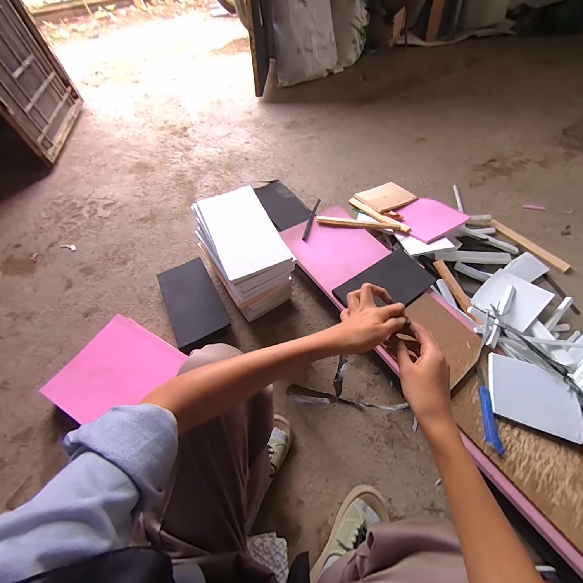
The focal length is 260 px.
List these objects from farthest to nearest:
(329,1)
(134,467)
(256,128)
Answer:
1. (329,1)
2. (256,128)
3. (134,467)

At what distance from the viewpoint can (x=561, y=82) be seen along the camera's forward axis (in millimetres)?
1564

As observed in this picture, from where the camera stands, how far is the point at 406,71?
1.76 metres

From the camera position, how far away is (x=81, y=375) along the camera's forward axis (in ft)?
2.27

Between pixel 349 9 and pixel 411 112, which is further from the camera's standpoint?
pixel 349 9

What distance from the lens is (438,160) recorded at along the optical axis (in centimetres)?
119.7

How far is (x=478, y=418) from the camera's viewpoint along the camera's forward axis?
56.8cm

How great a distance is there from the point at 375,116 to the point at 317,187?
74.8 cm

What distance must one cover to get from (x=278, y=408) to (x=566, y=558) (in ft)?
1.92

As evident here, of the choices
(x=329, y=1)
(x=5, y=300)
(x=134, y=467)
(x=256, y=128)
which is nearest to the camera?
(x=134, y=467)

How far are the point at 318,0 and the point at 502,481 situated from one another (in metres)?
2.34

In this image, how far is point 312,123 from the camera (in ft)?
4.64

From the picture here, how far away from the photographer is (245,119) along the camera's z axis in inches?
57.46

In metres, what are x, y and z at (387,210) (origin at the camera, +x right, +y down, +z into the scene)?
(0.362, -0.306, 0.978)

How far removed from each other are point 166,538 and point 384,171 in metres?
1.34

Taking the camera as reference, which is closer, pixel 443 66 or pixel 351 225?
pixel 351 225

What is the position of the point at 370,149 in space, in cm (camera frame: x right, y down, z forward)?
(38.9, -70.1, 128.0)

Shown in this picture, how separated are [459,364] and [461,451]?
18.06 inches

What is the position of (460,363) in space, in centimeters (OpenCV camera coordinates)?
(41.5, 17.7, 63.7)

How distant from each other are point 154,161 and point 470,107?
5.674ft

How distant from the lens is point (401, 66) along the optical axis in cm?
180.8

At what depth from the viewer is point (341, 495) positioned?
22.76 inches
